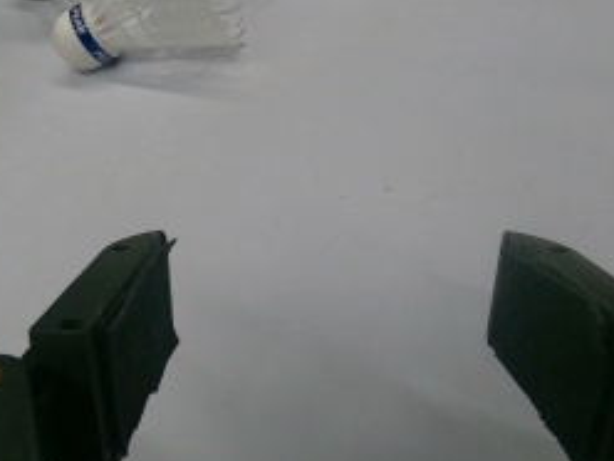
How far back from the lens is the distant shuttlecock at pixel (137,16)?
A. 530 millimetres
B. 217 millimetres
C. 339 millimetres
B
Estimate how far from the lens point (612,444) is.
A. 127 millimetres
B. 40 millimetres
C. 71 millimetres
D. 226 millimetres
C
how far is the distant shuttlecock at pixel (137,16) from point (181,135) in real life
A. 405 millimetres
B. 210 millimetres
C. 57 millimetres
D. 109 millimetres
C
